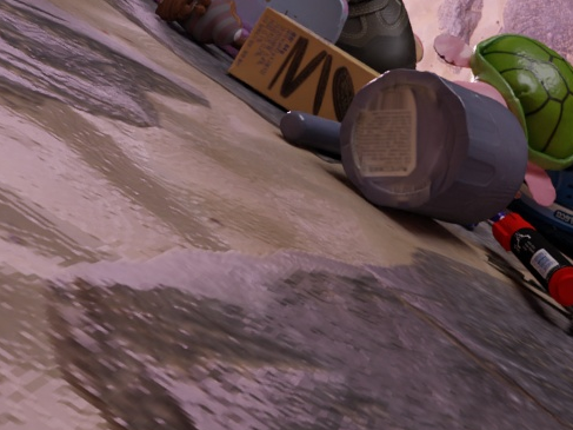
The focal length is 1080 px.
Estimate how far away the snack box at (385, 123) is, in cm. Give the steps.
Edges: (239, 59), (508, 158)
True span: about 20.3 cm
Span in the image = sqrt((508 - 239)^2 + (158 - 59)^2) = 287 px
Depth = focal length * true span / span in the image = 1080 * 20.3 / 287 = 76.4 cm
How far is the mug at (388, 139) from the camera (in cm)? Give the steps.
Edges: (286, 115), (504, 209)
True span: about 14.2 cm
Span in the image = sqrt((504 - 286)^2 + (209 - 115)^2) = 237 px
Depth = focal length * true span / span in the image = 1080 * 14.2 / 237 = 64.7 cm
